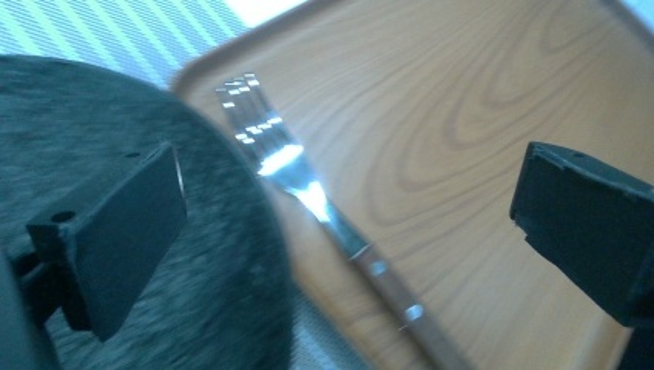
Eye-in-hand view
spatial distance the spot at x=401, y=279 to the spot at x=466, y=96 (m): 0.133
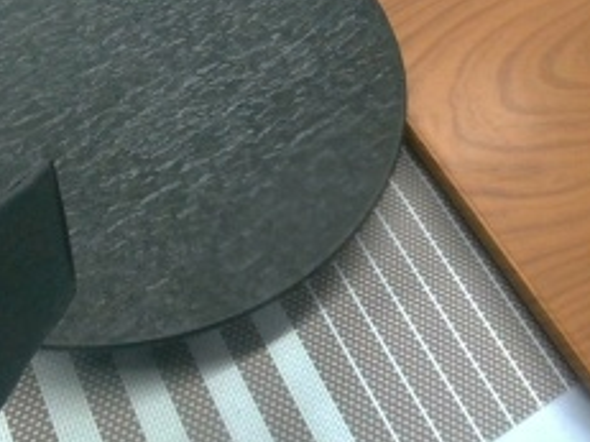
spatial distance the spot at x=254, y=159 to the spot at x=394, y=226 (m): 0.058
